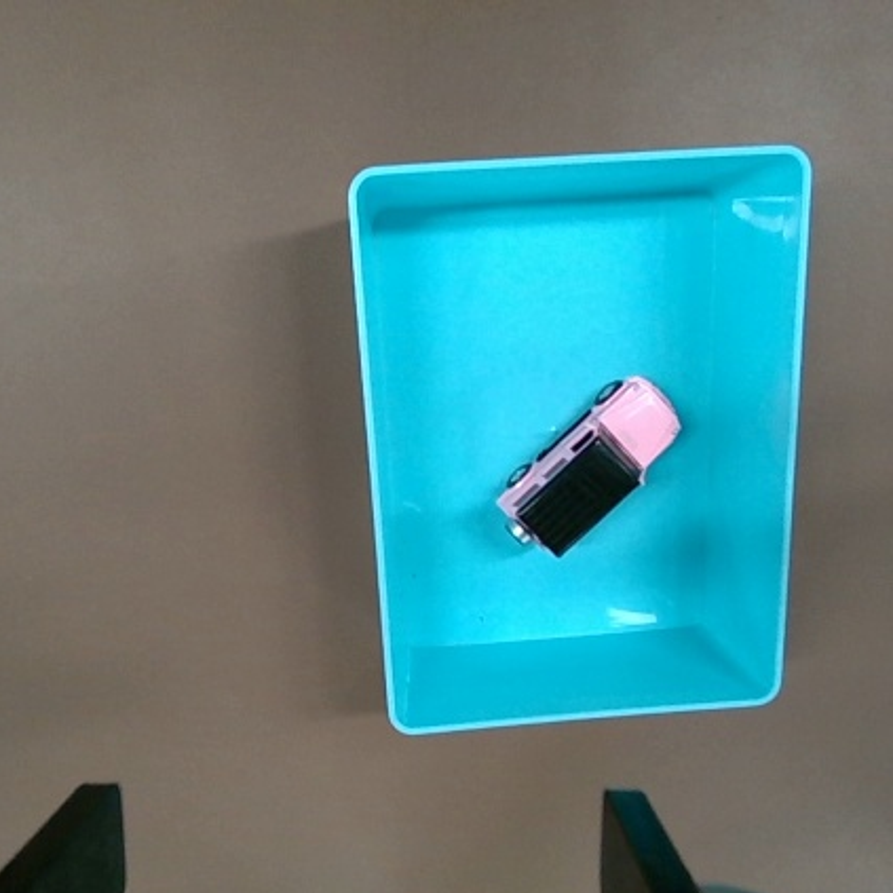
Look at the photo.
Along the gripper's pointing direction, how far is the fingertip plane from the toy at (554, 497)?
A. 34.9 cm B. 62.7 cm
A.

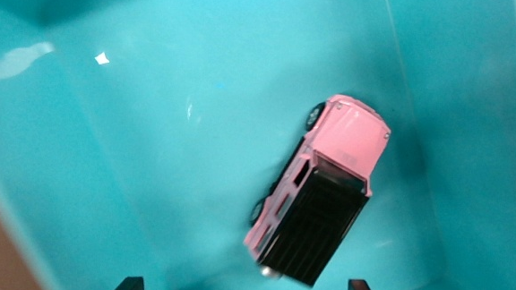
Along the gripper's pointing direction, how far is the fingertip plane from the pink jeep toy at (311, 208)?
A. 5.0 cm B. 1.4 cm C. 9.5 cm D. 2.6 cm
A.

